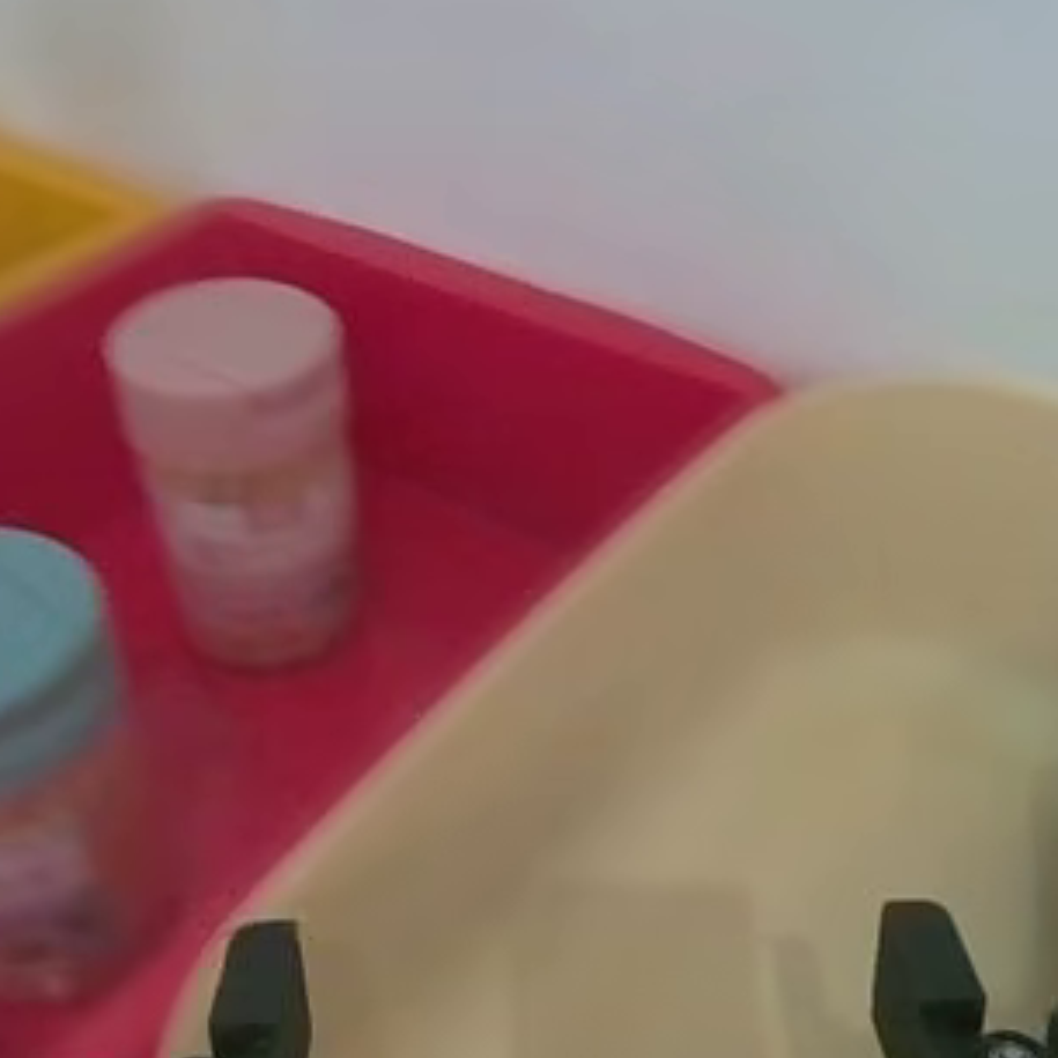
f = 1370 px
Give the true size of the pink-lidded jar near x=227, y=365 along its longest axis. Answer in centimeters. 9 centimetres
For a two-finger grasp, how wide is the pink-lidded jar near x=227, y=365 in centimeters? 4 centimetres
